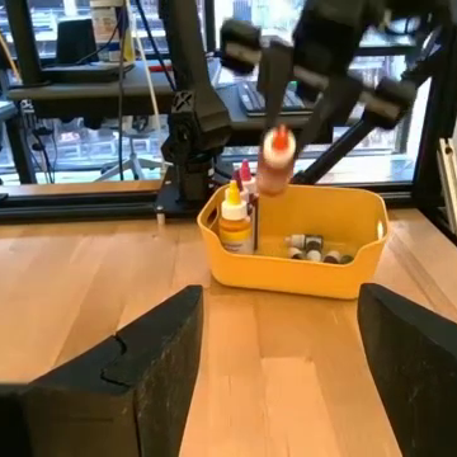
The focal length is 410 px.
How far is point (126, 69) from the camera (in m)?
0.98
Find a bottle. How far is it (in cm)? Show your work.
Location: (234, 222)
Edges: (231, 182), (237, 253)
Size in the image = √((237 − 231)² + (253 − 182)²) = 71 px
True size ≈ 7.8 cm
Depth = focal length × true size ÷ size in the image = 410 × 7.8 ÷ 71 = 45.0 cm
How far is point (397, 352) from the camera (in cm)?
8.4
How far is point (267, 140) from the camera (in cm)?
38.3
